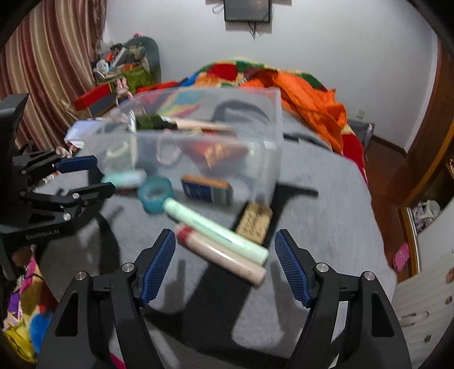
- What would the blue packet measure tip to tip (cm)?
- Looks like 5.3 centimeters.
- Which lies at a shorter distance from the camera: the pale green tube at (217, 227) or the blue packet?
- Pretty sure it's the pale green tube.
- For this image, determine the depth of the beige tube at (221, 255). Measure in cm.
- Its depth is about 13.0 centimeters.
